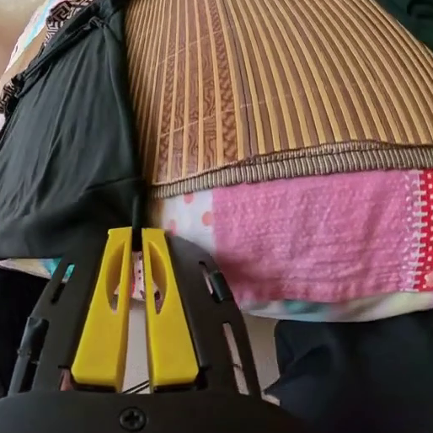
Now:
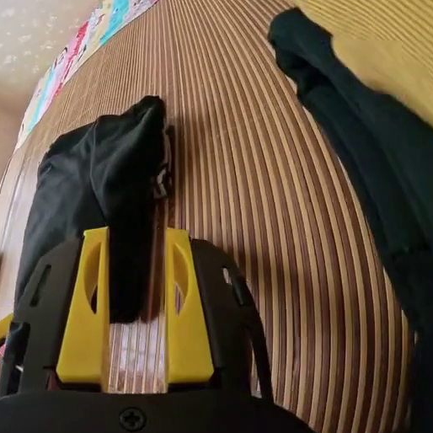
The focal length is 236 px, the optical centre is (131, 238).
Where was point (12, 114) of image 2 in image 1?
[3, 42]
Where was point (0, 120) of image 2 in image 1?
out of view
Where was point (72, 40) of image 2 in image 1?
out of view
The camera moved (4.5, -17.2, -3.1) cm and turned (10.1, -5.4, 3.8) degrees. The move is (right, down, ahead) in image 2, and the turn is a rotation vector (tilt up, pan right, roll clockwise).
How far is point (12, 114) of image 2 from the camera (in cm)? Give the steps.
Match in image 1: (3, 42)
Lens distortion: too large to triangulate
Depth by eye ≈ 174.7 cm
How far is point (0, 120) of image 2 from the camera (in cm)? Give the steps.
Match in image 1: out of view, so can't triangulate
Depth by eye ≈ 168.5 cm
